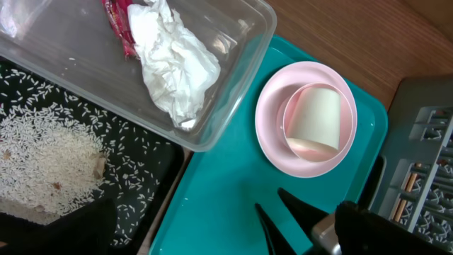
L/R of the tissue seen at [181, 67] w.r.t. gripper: left
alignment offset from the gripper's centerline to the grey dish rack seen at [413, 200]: 28.4 cm to the right; 18.0 cm down
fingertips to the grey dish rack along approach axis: 19.3 cm
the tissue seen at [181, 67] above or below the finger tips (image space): above
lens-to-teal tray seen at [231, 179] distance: 36.3 cm
